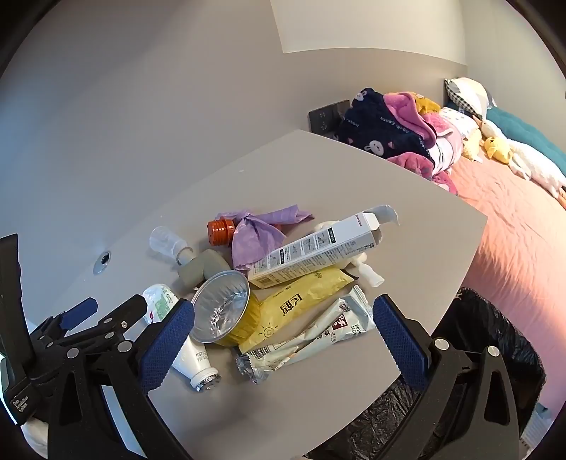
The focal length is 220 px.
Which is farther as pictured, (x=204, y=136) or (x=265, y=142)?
(x=265, y=142)

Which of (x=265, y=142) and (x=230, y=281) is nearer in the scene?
(x=230, y=281)

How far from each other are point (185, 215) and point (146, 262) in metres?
0.120

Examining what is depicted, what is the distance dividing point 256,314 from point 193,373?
92 millimetres

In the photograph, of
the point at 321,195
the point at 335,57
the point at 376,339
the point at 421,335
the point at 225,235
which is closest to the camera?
the point at 421,335

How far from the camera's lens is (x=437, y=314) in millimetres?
186

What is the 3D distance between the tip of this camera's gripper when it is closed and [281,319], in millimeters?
91

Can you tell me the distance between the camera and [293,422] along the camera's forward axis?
0.495 feet

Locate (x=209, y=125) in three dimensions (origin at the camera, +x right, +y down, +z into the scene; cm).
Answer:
(-15.9, -24.2, 40.2)

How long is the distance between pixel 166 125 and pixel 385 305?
459 millimetres

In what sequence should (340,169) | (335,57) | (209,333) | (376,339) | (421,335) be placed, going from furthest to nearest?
(335,57) > (340,169) > (209,333) > (376,339) > (421,335)

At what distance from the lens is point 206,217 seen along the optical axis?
36.8 centimetres

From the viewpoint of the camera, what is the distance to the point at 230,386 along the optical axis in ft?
0.604

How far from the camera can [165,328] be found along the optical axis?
0.078 metres

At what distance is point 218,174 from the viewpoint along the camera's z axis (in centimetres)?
46.5

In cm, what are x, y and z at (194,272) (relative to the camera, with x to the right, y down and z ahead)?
(-11.1, 4.4, 25.4)

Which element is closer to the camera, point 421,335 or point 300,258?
point 421,335

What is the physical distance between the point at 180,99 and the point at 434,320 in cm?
54.2

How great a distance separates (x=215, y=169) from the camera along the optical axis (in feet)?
1.555

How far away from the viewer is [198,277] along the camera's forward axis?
0.832ft

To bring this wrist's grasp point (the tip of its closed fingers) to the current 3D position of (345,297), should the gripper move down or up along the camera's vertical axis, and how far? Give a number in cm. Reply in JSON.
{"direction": "down", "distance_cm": 2.3}

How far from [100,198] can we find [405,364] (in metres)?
0.523

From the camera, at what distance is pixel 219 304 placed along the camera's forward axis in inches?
9.40

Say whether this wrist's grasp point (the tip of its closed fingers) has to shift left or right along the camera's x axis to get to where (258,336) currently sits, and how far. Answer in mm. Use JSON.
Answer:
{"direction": "left", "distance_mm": 27}

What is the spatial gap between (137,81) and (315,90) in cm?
45.2

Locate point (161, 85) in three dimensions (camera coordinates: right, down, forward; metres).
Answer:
(-0.233, -0.291, 0.287)

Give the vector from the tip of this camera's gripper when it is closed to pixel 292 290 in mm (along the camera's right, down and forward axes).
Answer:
(8, 18, 92)
